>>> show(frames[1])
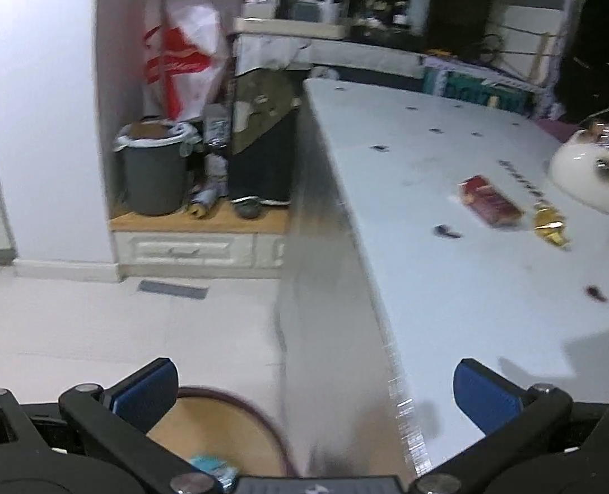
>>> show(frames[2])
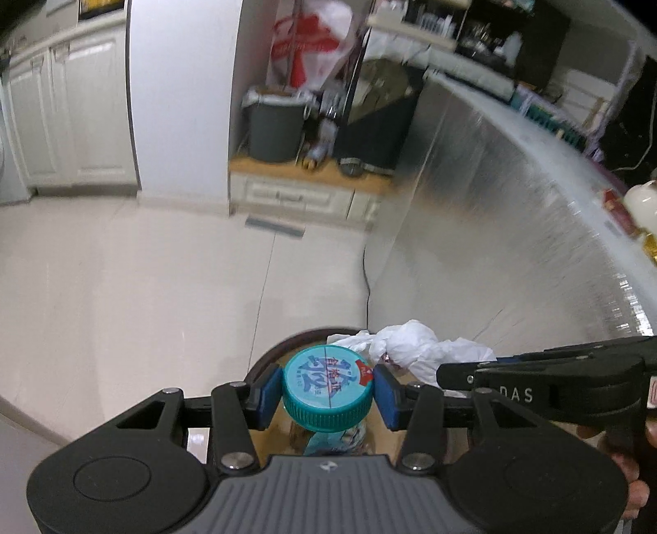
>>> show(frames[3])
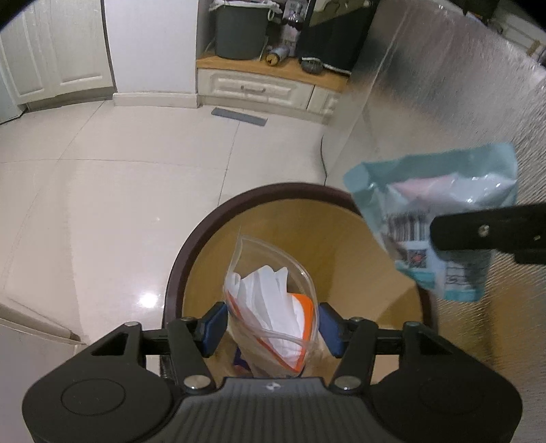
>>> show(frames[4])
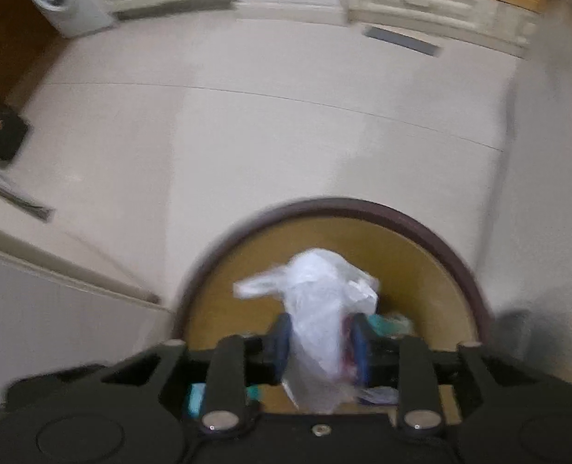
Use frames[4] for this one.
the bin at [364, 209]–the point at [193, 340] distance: 7 inches
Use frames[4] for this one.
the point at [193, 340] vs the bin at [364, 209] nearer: The bin at [364, 209]
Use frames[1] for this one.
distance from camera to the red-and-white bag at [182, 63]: 49 inches
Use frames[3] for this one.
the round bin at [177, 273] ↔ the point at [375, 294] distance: 9 inches
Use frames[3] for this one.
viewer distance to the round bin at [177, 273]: 7 inches
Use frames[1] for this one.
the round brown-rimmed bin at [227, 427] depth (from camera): 21 inches
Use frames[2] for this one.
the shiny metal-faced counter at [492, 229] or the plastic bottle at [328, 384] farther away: The shiny metal-faced counter
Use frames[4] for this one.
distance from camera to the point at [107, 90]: 49 inches
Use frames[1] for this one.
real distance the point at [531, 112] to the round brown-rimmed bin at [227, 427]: 51 inches
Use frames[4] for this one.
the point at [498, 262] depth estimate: 19 inches
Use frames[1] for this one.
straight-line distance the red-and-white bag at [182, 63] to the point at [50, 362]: 41 inches
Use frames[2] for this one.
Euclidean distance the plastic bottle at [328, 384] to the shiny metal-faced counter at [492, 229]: 14 inches
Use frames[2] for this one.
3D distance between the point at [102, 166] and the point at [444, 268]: 57 inches
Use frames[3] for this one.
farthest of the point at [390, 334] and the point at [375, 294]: The point at [375, 294]
